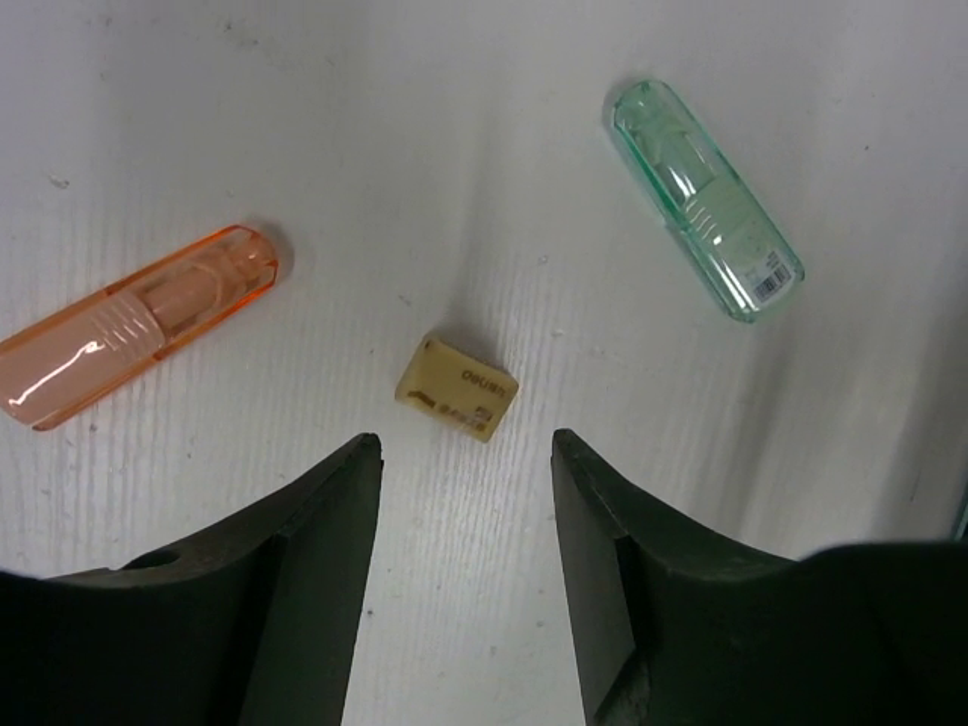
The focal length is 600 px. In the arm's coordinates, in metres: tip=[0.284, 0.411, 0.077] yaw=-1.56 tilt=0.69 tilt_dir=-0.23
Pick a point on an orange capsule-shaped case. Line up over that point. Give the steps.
Orange capsule-shaped case: pixel (136, 325)
Going straight down, the gripper lands at: (447, 407)
Offset right in the picture: about -0.085 m
Offset up in the picture: about 0.028 m
Picture right, in the arm's axes = (cos(yaw), sin(yaw)) = (cos(-1.56), sin(-1.56)) = (0.011, -1.000)
Picture up, in the arm's axes = (-sin(yaw), cos(yaw)) = (1.000, 0.011)
Move = offset right * picture right + offset up * picture up = -0.085 * (0.011, -1.000) + 0.028 * (1.000, 0.011) = (0.027, 0.085) m
Target = tip + move = (0.284, 0.411) + (0.027, 0.085) = (0.311, 0.496) m
Distance to move = sqrt(0.027^2 + 0.085^2) = 0.089 m
Lined up before the move (within 0.02 m)? 0.089 >= 0.02, so no
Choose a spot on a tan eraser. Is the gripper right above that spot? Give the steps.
Tan eraser: pixel (457, 387)
Going straight down, the gripper lands at: (447, 407)
Offset right in the picture: about 0.003 m
Offset up in the picture: about 0.005 m
Picture right, in the arm's axes = (cos(yaw), sin(yaw)) = (cos(-1.56), sin(-1.56)) = (0.011, -1.000)
Picture up, in the arm's axes = (-sin(yaw), cos(yaw)) = (1.000, 0.011)
Move = offset right * picture right + offset up * picture up = 0.003 * (0.011, -1.000) + 0.005 * (1.000, 0.011) = (0.005, -0.003) m
Target = tip + move = (0.284, 0.411) + (0.005, -0.003) = (0.289, 0.408) m
Distance to move = sqrt(0.005^2 + (-0.003)^2) = 0.006 m
Lined up (within 0.02 m)? 0.006 < 0.02, so yes
